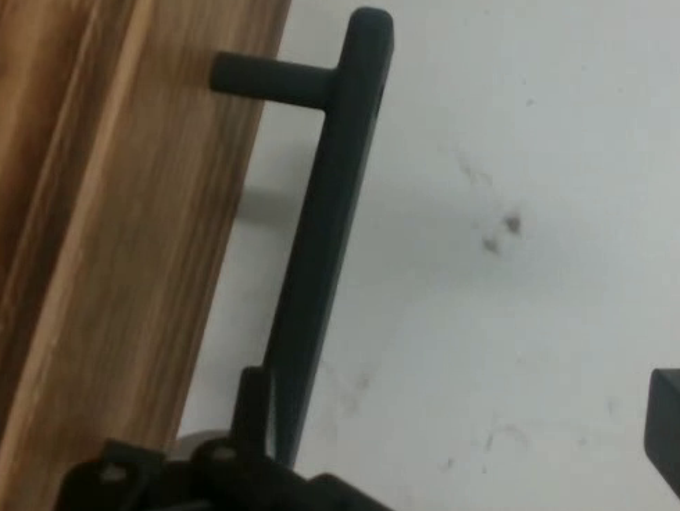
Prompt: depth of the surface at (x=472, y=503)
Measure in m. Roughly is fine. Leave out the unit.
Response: 0.30

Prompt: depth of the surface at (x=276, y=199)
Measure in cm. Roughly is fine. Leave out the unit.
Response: 33

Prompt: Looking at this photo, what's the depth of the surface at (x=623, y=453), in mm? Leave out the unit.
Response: 295

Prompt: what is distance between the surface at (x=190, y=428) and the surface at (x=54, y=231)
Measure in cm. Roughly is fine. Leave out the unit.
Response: 13

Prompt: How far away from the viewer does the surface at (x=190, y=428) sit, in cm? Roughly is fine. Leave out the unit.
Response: 31

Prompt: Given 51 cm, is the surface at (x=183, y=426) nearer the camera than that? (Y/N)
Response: Y.

